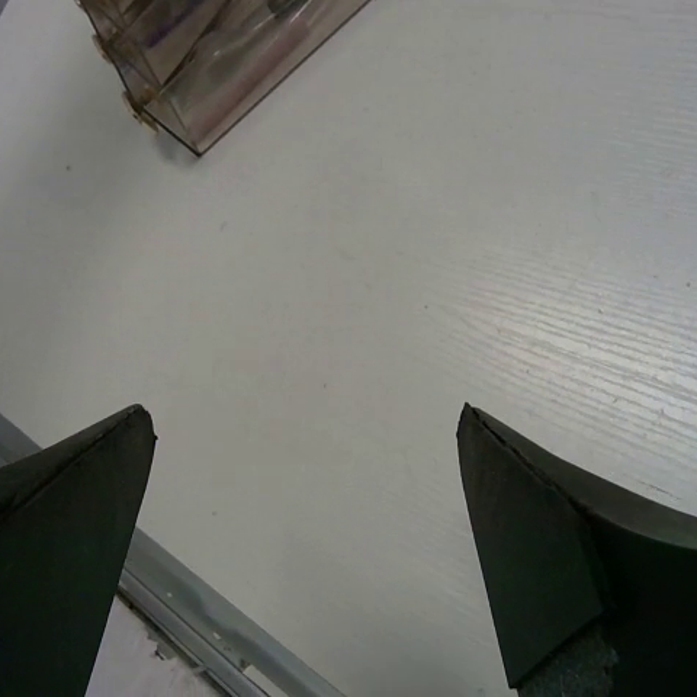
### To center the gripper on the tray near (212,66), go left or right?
left

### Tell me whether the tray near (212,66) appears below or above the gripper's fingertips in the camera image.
above

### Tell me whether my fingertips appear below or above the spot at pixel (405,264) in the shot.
below

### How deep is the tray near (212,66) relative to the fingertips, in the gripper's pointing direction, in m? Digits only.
0.363

